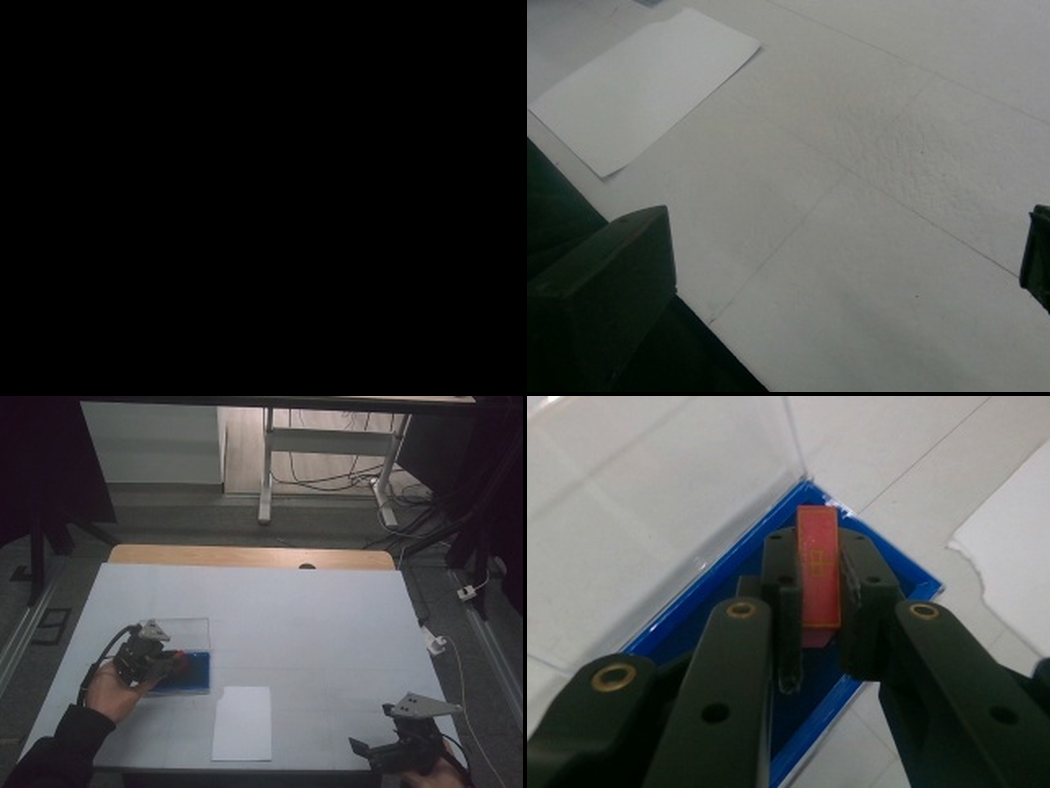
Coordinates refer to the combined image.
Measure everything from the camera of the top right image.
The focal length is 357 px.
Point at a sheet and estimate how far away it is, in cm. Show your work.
Position in the image: (643, 87)
Edges: (564, 143), (728, 28)
Apparent size = √((728 - 564)² + (143 - 28)²) = 200 px
Real size ≈ 14.4 cm
Depth = focal length × real size / apparent size = 357 × 14.4 / 200 = 25.7 cm
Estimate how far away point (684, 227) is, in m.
0.193
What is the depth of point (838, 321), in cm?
16.1
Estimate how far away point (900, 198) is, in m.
0.188
